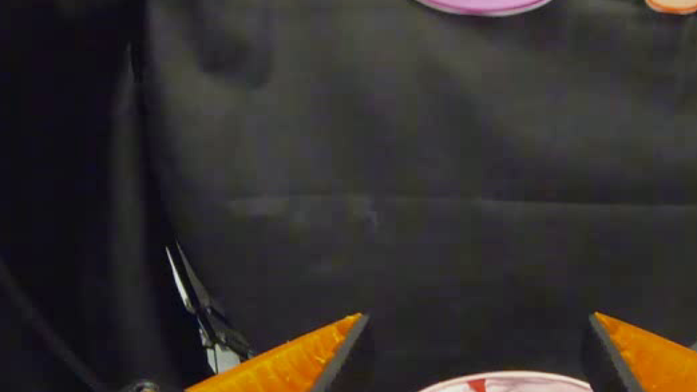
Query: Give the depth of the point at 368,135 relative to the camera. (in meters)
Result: 0.615 m.
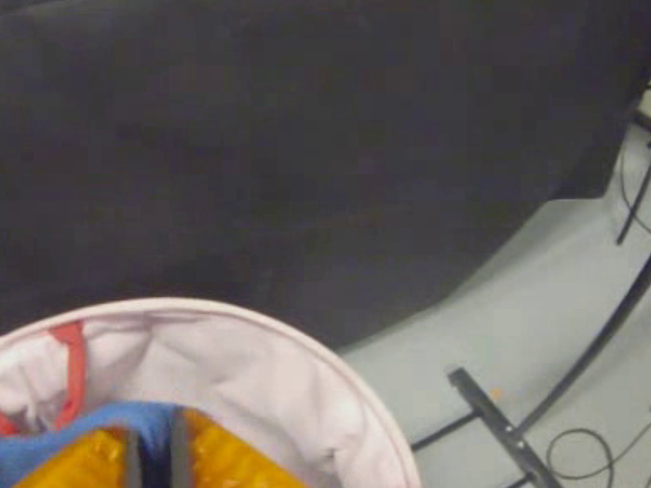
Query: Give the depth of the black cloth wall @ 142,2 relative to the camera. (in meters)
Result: 0.398 m.
